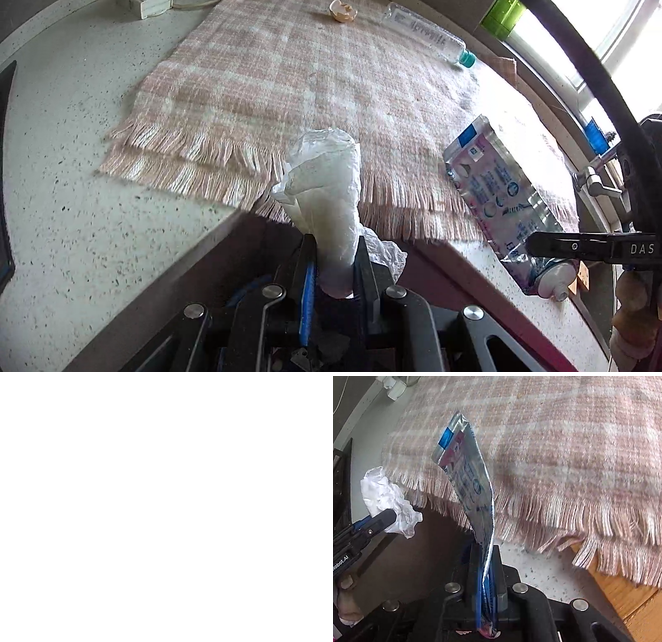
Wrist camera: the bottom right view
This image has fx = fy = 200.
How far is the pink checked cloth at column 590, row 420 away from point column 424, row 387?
I get 332 mm.

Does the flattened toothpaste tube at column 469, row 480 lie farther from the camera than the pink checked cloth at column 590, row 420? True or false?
False

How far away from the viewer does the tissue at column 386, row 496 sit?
195 mm.

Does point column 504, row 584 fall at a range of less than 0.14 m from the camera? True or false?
True

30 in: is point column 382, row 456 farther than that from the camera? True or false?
False

